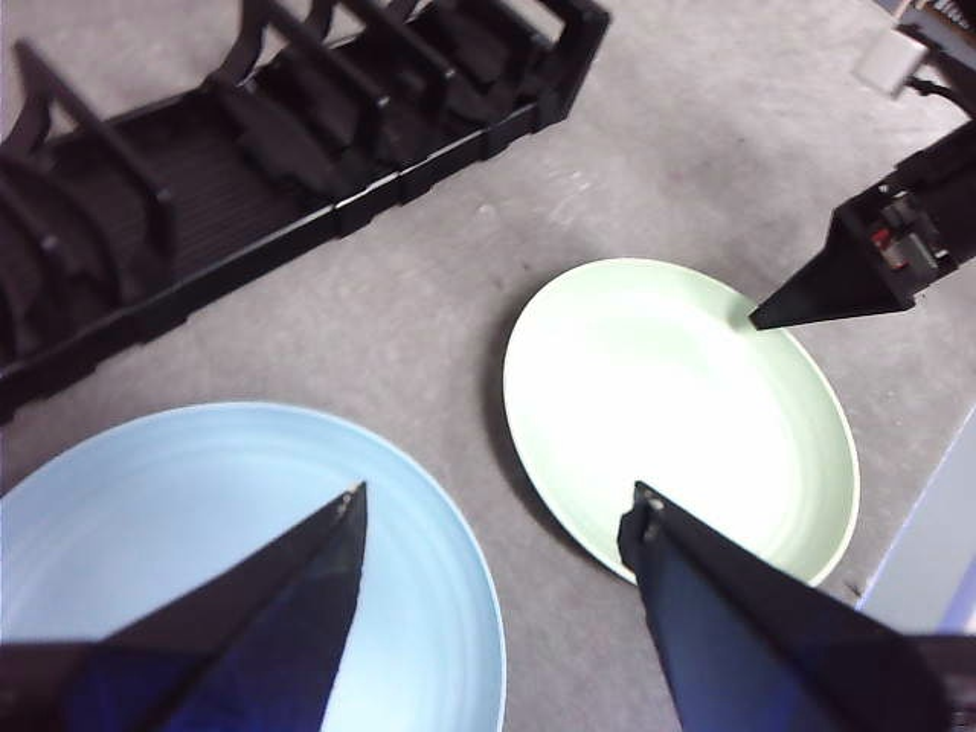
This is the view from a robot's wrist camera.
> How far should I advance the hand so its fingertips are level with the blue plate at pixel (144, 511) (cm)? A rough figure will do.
About 13 cm along the axis.
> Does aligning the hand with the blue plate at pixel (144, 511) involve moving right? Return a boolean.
False
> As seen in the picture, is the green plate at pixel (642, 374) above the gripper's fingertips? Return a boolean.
True.
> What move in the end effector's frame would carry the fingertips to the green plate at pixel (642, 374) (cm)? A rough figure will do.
Move the gripper 8 cm to the right, 7 cm down and 25 cm forward.
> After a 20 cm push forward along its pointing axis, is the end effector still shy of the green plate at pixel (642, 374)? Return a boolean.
True
